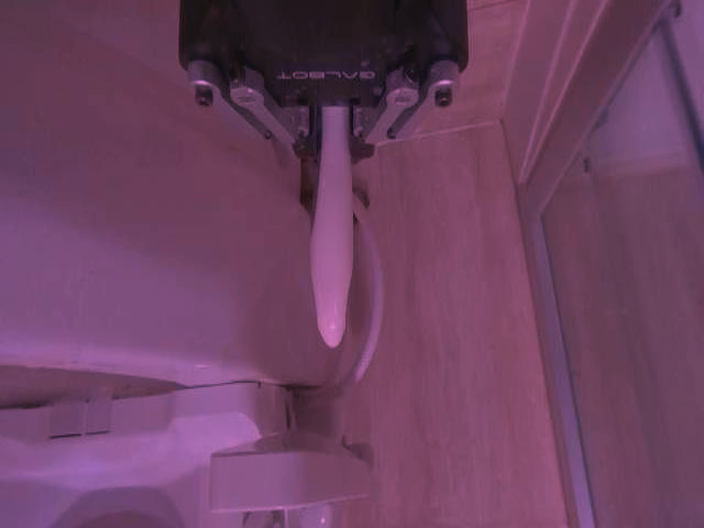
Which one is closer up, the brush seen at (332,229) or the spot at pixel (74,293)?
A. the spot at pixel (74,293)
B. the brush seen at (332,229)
B
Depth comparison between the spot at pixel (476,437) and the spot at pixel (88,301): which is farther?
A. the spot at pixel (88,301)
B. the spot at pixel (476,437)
B
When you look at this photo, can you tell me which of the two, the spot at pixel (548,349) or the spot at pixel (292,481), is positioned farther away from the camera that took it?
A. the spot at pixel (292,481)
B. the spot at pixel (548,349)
B
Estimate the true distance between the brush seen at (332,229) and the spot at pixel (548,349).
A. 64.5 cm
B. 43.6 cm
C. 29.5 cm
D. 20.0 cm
A
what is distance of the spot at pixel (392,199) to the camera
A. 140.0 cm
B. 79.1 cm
B
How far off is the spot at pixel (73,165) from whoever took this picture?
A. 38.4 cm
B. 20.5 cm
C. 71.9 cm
B
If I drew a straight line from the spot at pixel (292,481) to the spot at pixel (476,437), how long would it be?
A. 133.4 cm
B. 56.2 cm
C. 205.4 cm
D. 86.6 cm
B
